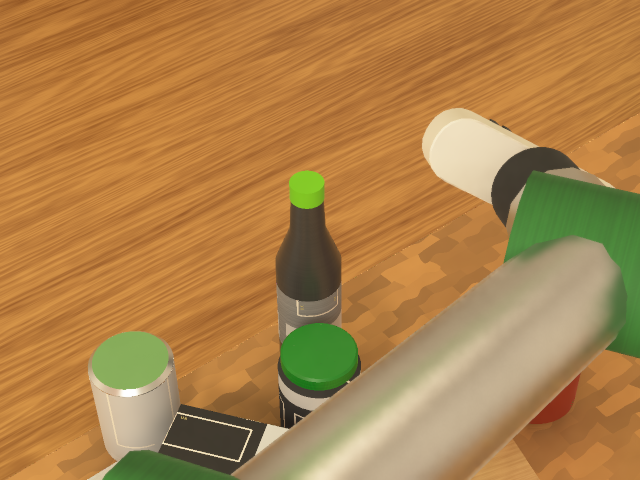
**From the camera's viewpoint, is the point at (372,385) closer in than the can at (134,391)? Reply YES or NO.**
YES

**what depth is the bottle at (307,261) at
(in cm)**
~101.3 centimetres

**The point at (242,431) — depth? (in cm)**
~98.0 centimetres

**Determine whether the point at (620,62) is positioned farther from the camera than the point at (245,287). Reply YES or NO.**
YES

